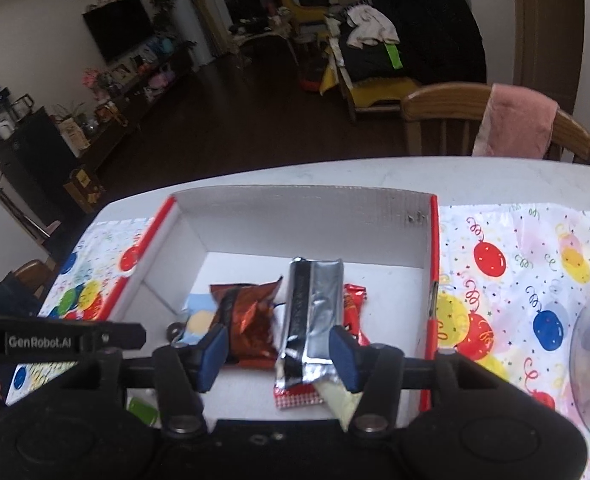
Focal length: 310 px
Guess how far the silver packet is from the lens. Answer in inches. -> roughly 9.2 inches
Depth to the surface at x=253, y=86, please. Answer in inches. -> roughly 107.2 inches
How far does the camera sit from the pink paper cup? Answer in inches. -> not found
